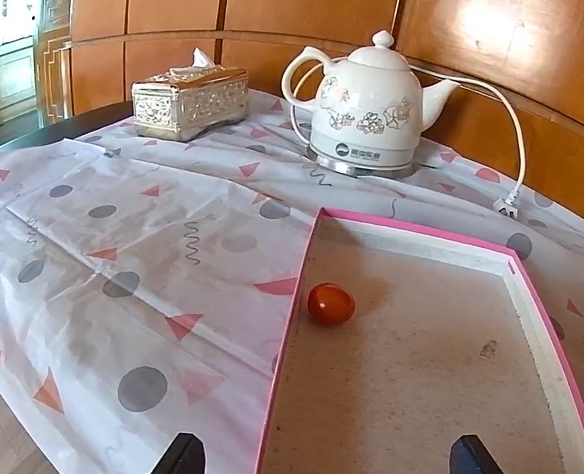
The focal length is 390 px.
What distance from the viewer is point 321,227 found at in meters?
0.342

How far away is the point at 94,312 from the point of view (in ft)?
0.825

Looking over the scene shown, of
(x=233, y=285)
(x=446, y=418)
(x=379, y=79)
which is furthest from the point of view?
(x=379, y=79)

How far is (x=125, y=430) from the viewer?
0.183 metres

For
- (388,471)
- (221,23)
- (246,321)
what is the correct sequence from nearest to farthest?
(388,471) < (246,321) < (221,23)

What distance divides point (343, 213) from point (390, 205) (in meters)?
0.084

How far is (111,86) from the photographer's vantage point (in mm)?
1036

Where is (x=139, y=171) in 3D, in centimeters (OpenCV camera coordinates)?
(-19.6, -9.3, 47.5)

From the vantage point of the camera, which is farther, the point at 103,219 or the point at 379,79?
the point at 379,79

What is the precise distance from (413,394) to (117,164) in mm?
465

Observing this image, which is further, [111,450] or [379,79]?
[379,79]

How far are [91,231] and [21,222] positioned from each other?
108mm

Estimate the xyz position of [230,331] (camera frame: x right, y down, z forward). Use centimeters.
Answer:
(-4.1, 6.0, 24.7)

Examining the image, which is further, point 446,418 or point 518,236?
point 518,236

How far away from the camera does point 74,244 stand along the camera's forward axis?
1.071 ft

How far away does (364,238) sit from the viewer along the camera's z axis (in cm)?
34.5

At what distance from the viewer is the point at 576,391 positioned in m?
0.182

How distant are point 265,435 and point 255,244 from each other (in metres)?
0.206

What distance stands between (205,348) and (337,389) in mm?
86

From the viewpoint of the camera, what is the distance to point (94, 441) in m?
0.186

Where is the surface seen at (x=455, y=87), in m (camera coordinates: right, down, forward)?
(0.209, -0.214, 0.466)

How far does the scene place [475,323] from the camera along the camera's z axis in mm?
271

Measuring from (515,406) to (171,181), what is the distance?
0.415 metres
